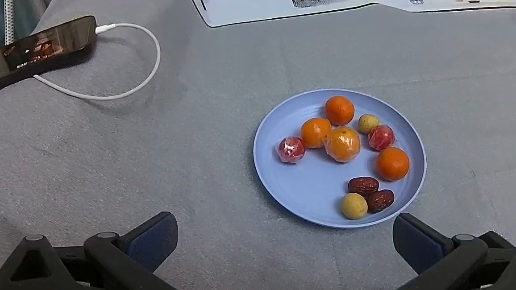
Suppose the camera were aimed squarely at the phone. Which way, right or left, should it pan to center the small yellow fruit at (353, 207)? right
If a cursor moved straight across the picture from left to right, would it pass the phone before the small yellow fruit at (353, 207)? yes
